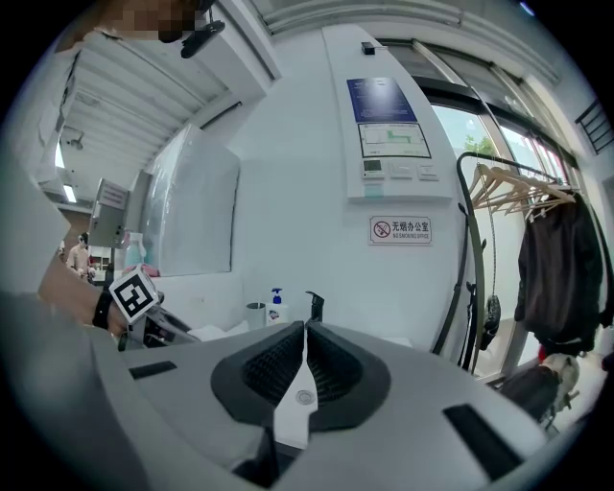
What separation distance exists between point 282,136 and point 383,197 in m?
0.654

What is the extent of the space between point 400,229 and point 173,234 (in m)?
0.884

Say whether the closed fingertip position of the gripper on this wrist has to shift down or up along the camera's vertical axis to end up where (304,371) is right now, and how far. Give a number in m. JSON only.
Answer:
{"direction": "down", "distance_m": 0.366}

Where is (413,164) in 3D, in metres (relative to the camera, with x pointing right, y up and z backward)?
(0.431, 0.338, -0.456)

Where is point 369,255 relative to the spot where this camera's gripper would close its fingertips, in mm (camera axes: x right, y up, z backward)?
(252, 25, -432)

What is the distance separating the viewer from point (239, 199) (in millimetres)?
755

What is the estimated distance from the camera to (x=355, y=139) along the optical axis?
54.2 cm

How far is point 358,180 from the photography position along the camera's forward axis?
1.727 ft

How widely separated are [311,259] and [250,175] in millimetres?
594

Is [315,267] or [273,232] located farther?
[273,232]

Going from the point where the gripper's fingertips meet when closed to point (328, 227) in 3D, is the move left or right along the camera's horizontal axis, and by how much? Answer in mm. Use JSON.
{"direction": "right", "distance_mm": 97}

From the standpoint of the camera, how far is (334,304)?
0.565 metres

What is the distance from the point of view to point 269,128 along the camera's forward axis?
74.5 cm

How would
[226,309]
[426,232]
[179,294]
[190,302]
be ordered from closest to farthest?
[179,294], [190,302], [426,232], [226,309]

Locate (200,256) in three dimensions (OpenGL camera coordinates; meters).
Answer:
(-0.474, -0.037, -0.563)

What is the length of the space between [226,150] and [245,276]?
0.705 m

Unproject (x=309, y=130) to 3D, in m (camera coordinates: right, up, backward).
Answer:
(0.013, 0.635, -0.656)

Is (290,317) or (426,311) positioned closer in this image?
(426,311)

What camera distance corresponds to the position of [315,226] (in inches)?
24.12

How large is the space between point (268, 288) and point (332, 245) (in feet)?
1.182

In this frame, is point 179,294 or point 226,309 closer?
point 179,294

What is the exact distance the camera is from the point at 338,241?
580 millimetres

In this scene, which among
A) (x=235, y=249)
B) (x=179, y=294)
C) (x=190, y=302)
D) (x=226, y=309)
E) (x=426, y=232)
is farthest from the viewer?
(x=235, y=249)

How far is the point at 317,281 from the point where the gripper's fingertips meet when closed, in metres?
0.497

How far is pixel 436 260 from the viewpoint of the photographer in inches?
17.83

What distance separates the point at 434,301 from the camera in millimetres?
441

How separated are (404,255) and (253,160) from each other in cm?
91.6
